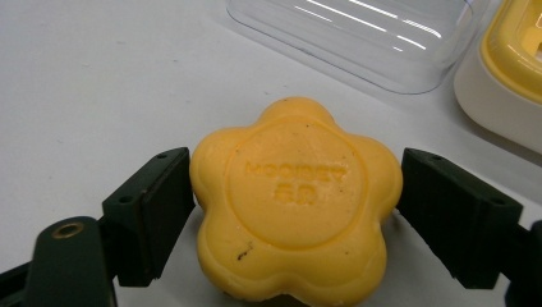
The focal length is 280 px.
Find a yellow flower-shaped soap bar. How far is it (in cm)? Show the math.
Pixel: (298, 181)
Edges: (195, 192), (392, 208)
Apparent size = sqrt((392 - 195)**2 + (208 - 192)**2) = 198 px
Actual size ~ 5.4 cm
Depth = focal length * actual size / apparent size = 280 * 5.4 / 198 = 7.6 cm
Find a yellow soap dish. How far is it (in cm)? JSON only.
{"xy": [497, 83], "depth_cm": 9.8}
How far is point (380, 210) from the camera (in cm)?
7.4
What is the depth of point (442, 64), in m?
0.139
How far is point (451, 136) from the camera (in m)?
0.120
